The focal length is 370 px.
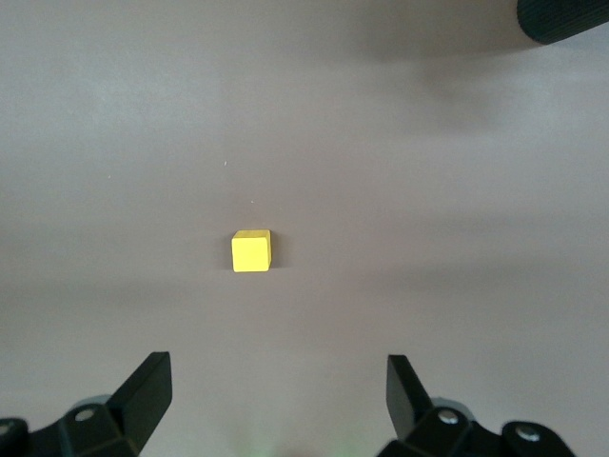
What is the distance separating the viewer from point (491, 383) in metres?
0.614

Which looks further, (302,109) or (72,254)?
(72,254)

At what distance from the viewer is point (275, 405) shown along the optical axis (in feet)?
2.061

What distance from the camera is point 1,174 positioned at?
1.763ft

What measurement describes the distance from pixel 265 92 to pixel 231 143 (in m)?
0.084

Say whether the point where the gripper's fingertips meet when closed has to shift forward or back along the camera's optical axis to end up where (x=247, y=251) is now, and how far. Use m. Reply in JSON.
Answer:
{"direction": "forward", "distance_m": 0.345}

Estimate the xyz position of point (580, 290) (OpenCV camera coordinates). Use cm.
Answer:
(43.1, 9.6, 57.4)

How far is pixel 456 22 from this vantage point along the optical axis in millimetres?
486

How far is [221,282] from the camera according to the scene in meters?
0.576

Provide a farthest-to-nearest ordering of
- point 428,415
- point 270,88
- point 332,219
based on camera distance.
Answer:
point 332,219 > point 270,88 > point 428,415

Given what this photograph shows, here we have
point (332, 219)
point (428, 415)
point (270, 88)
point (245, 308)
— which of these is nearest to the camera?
point (428, 415)

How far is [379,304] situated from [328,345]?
0.107 metres

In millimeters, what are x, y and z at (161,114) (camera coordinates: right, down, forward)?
(-205, -162, 517)

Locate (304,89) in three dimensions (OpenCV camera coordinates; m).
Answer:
(-0.003, -0.193, 0.508)

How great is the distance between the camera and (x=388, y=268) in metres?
0.568

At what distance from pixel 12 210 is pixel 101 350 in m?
0.257

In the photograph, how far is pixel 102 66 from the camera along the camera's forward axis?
50.2cm

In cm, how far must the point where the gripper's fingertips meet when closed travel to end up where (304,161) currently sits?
40.0

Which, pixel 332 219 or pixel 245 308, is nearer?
pixel 332 219

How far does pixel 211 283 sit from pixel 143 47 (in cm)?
34.9

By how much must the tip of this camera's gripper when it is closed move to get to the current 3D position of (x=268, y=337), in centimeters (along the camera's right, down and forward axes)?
(-5.1, 11.5, 43.4)

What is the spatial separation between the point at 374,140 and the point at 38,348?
63.6cm

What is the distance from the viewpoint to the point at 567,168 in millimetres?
530

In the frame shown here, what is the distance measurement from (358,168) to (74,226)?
436 mm

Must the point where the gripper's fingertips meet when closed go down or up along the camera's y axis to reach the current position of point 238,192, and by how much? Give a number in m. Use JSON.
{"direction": "up", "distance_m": 0.114}

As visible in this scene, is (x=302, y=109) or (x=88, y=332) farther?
(x=88, y=332)

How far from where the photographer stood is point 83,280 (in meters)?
0.576
